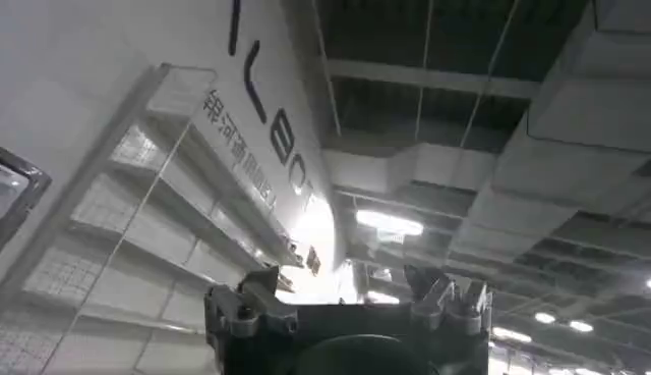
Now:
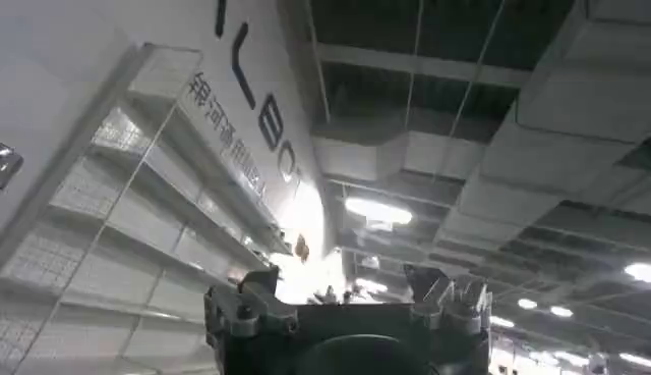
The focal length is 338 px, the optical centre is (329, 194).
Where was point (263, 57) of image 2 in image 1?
[275, 73]
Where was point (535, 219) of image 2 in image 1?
[550, 231]
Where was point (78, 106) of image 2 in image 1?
[99, 125]
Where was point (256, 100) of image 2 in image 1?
[268, 115]
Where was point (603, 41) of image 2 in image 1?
[614, 52]
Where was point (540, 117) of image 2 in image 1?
[552, 128]
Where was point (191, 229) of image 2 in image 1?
[204, 242]
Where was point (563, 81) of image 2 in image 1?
[573, 92]
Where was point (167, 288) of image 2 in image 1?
[179, 301]
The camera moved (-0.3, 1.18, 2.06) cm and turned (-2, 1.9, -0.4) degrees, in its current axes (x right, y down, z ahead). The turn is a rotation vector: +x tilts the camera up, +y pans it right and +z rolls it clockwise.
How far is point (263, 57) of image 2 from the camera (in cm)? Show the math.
Match in image 1: (275, 73)
Lens distortion: small
With the camera's turn undone = (275, 73) rotated by (2, -1.9, 0.4) degrees = (264, 58)
Shift in x = 264 - 263 = 1 px, too small to triangulate
Estimated depth: about 311.4 cm
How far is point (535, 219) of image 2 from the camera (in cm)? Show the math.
Match in image 1: (550, 231)
Lens distortion: small
With the camera's turn undone = (550, 231) rotated by (2, -1.9, 0.4) degrees = (533, 220)
Shift in x = 533 - 535 = -2 px, too small to triangulate
Estimated depth: about 503.3 cm
